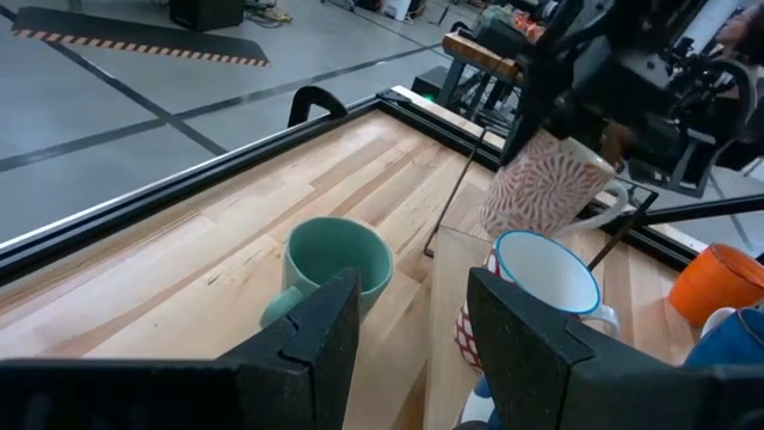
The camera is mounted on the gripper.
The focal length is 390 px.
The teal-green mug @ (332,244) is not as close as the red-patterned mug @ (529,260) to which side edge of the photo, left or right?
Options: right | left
right
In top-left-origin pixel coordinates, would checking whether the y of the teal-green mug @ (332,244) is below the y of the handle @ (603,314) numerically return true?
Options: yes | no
yes
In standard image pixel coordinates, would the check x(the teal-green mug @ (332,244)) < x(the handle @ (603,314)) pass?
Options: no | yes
yes
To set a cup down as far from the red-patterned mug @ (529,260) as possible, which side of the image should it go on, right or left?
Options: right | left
left
